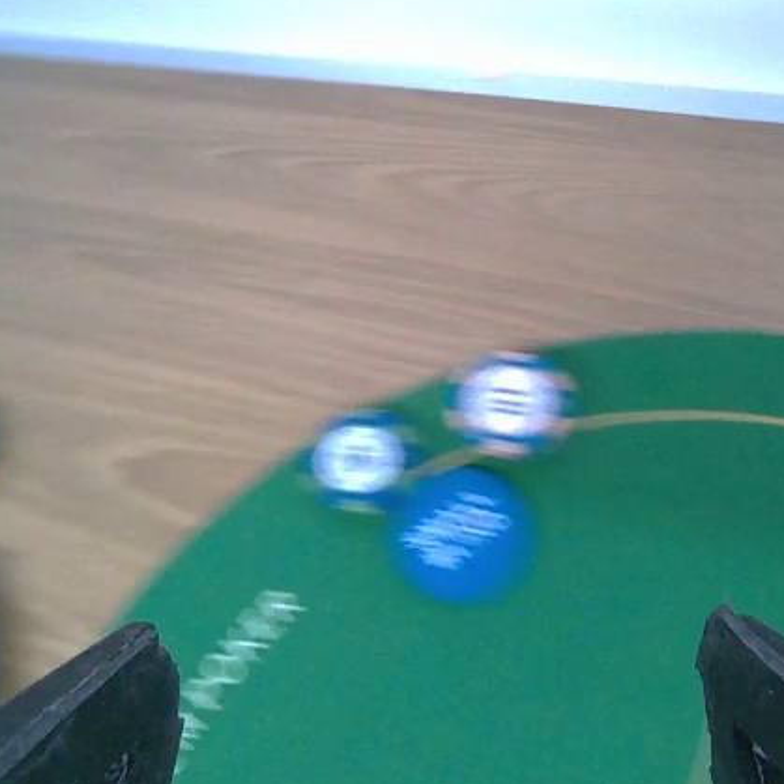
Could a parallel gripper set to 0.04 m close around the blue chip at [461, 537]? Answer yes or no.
No
